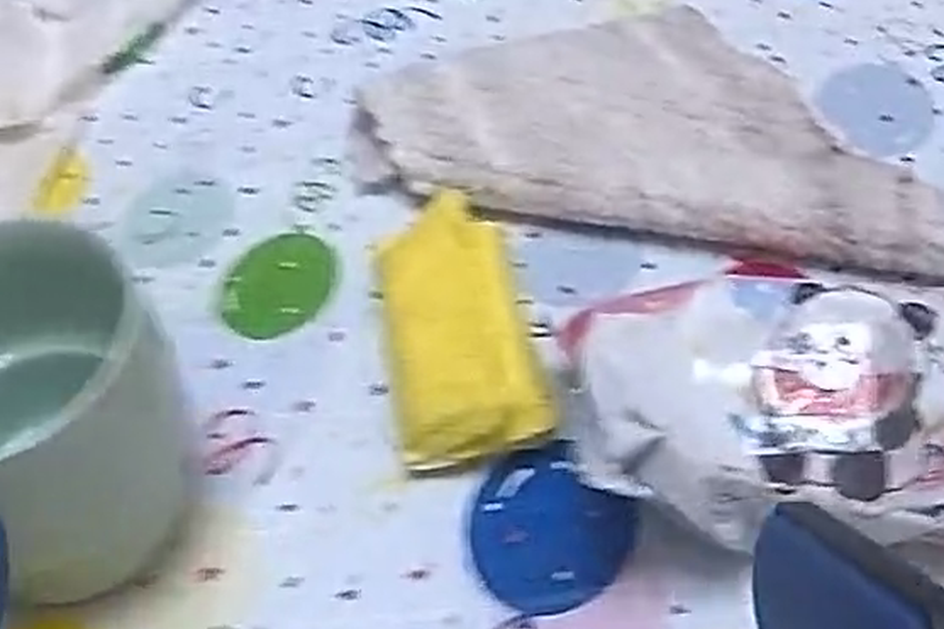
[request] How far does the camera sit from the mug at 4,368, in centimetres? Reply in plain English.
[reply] The camera sees the mug at 4,368 at a depth of 34.2 centimetres.
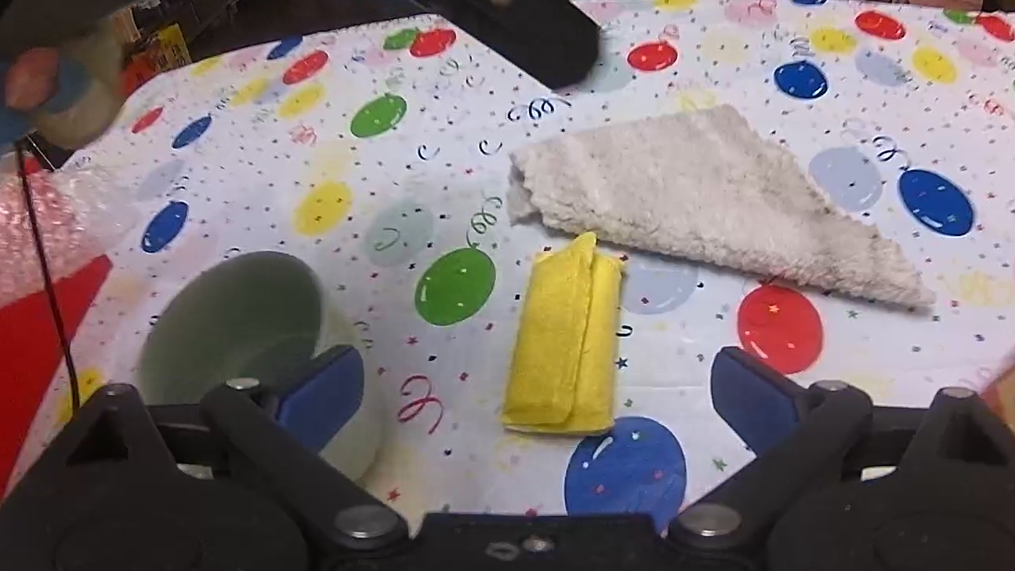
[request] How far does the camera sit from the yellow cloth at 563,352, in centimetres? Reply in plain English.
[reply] The camera sees the yellow cloth at 563,352 at a depth of 22.6 centimetres.
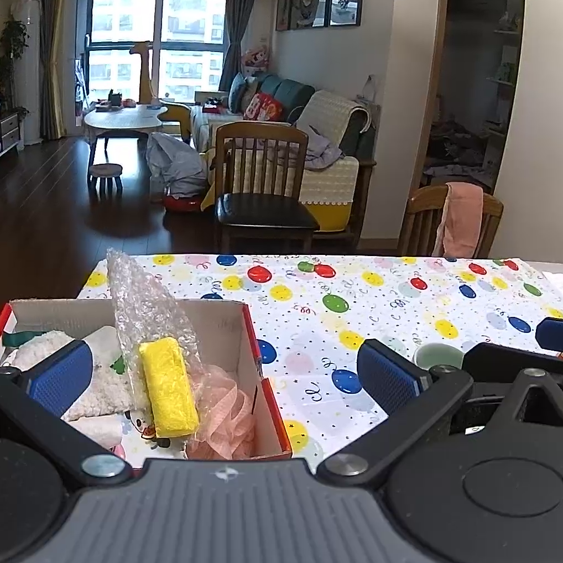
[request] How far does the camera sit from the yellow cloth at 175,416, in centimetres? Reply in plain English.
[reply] The camera sees the yellow cloth at 175,416 at a depth of 33.0 centimetres.
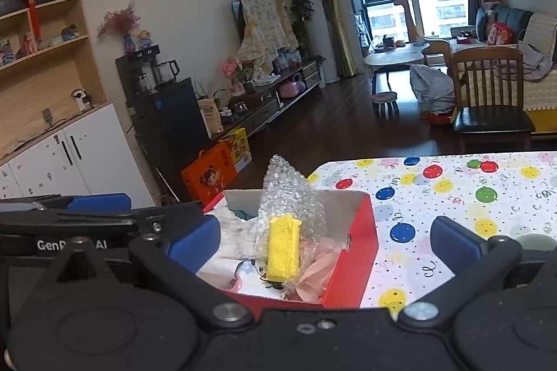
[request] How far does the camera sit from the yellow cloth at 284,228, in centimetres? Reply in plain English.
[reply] The camera sees the yellow cloth at 284,228 at a depth of 40.9 centimetres.
